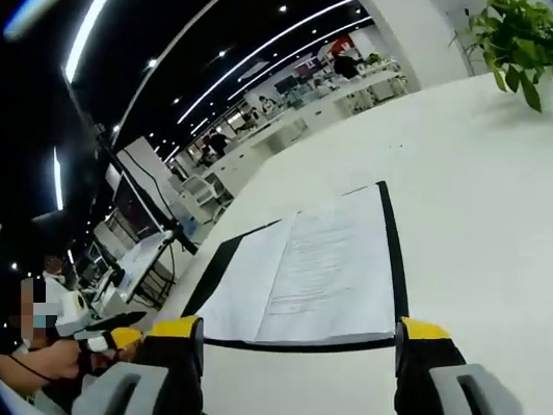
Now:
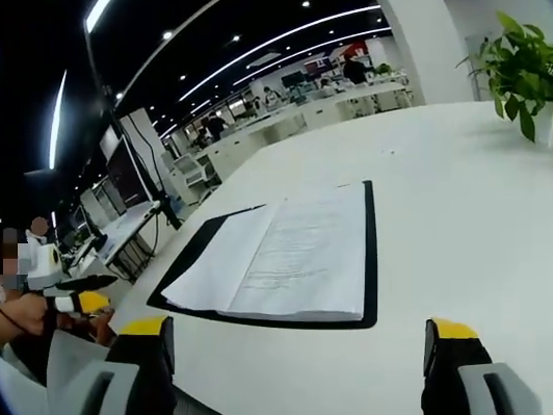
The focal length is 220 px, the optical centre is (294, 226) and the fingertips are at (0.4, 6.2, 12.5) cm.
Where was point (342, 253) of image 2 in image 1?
[367, 266]
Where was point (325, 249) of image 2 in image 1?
[348, 264]
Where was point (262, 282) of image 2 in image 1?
[287, 307]
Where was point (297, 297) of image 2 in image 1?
[326, 321]
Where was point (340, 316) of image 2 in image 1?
[372, 337]
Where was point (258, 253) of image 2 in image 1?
[278, 275]
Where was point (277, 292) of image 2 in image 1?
[304, 317]
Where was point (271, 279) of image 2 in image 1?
[296, 303]
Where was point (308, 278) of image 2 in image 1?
[334, 298]
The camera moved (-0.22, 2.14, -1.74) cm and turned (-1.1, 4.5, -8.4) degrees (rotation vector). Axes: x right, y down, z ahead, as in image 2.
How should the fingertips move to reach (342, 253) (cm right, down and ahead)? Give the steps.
In image 1: (367, 266)
Lens distortion: too large to triangulate
Depth ≈ 29.5 cm
Right of the camera ≈ 6.6 cm
Down from the camera ≈ 3.6 cm
From the fingertips = (right, down, depth) − fingertips = (6.6, 3.6, 29.5) − (0.4, 6.2, 12.5) = (6.2, -2.6, 17.0) cm
Between the fingers? no
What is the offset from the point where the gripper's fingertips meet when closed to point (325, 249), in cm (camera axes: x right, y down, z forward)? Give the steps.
In image 1: (348, 264)
Lens distortion: too large to triangulate
Depth ≈ 31.6 cm
Right of the camera ≈ 4.6 cm
Down from the camera ≈ 3.2 cm
From the fingertips = (right, down, depth) − fingertips = (4.6, 3.2, 31.6) − (0.4, 6.2, 12.5) = (4.2, -3.0, 19.1) cm
Between the fingers? no
